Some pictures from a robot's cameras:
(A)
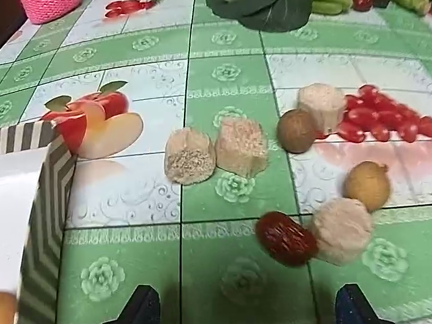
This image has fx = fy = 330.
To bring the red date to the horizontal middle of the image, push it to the left.
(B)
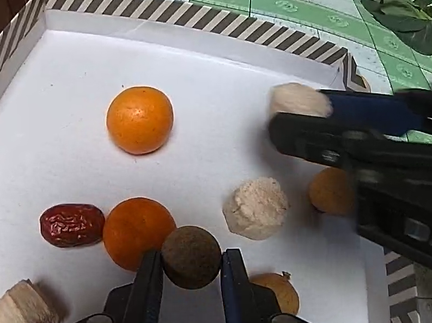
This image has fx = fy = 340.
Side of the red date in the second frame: left.
